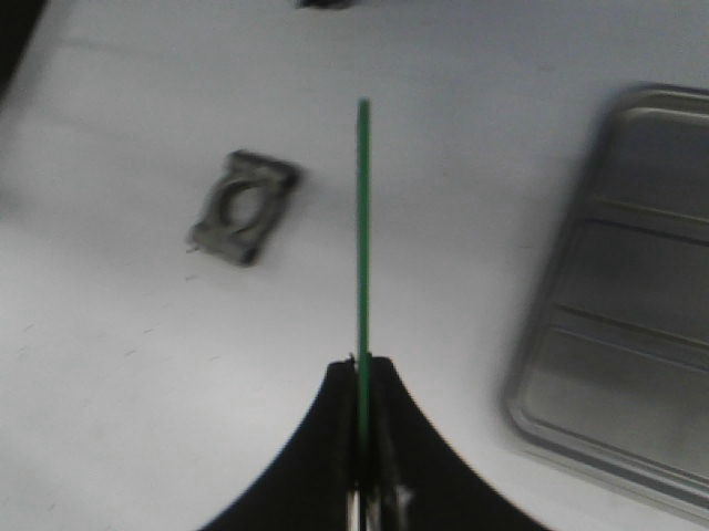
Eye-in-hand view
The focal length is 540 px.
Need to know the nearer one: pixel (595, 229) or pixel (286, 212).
pixel (595, 229)
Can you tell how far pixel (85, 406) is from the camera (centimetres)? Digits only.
30.3
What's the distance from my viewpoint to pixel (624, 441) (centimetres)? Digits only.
20.1
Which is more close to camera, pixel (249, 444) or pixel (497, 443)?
pixel (497, 443)
